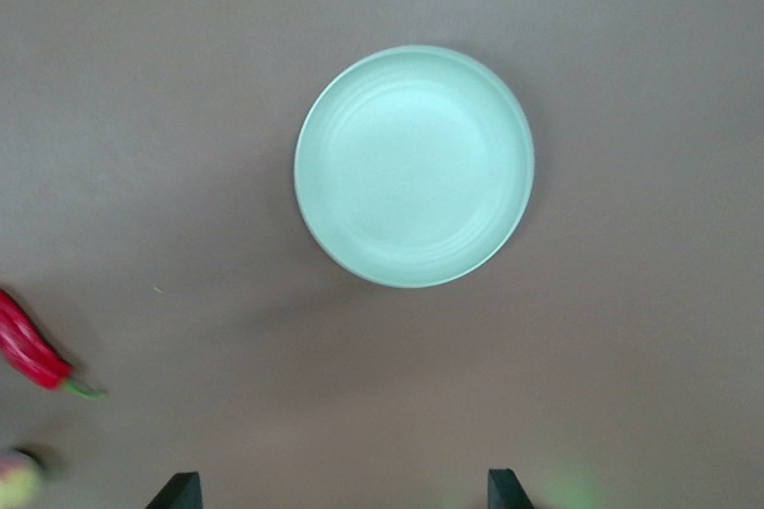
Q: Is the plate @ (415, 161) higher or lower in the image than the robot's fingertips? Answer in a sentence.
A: In the image, the plate @ (415, 161) appears higher than the robot's fingertips.
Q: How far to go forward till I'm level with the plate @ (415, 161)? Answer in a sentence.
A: Along where the gripper points, the separation between its tips and the plate @ (415, 161) is 33 centimeters.
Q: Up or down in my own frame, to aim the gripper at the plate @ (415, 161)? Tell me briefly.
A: It's up.
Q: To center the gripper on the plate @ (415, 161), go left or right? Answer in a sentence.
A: The lateral correction needed for the plate @ (415, 161) is to the right.
